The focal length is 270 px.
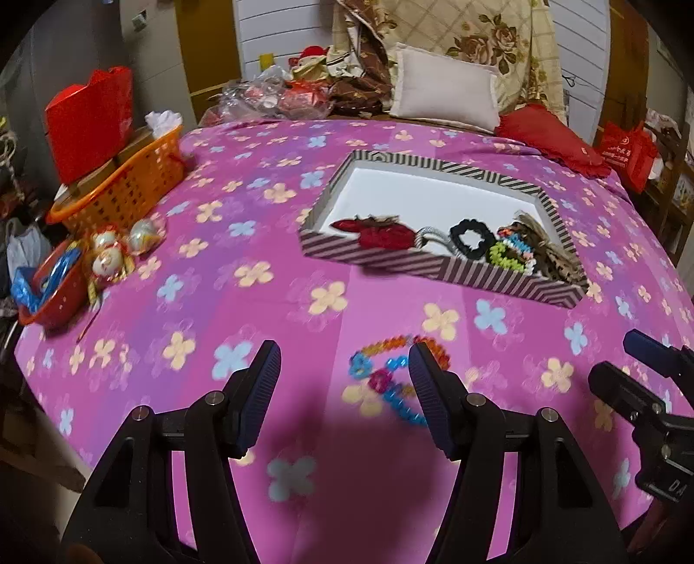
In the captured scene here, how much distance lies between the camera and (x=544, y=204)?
32.4cm

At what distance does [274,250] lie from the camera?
0.997 feet

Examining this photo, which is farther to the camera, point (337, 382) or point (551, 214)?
point (551, 214)

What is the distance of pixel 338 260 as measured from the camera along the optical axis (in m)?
0.28

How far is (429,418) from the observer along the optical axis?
8.4cm

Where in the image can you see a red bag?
[90, 120]

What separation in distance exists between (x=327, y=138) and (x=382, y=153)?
0.705 feet

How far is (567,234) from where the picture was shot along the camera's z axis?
25.9 cm

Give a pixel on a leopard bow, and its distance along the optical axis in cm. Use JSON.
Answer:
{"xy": [549, 257], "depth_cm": 24.3}

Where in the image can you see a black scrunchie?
[473, 238]

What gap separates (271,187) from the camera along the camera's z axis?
1.232 feet

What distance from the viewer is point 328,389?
19.7cm

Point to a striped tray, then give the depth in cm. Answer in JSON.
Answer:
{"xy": [433, 262], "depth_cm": 24.4}

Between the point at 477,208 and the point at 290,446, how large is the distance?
0.38m

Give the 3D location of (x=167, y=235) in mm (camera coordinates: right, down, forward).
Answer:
(-269, -75, 340)

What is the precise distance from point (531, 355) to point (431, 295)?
118mm

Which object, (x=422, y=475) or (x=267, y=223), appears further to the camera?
(x=267, y=223)

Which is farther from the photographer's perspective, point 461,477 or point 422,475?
point 422,475

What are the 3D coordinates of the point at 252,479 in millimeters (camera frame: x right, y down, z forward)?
(-67, 142, 148)

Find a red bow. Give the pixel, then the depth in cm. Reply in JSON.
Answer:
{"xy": [377, 234], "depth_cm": 23.2}

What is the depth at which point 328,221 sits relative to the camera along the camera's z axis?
1.080 ft

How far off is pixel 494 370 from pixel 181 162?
2.055 ft

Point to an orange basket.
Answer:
(122, 186)
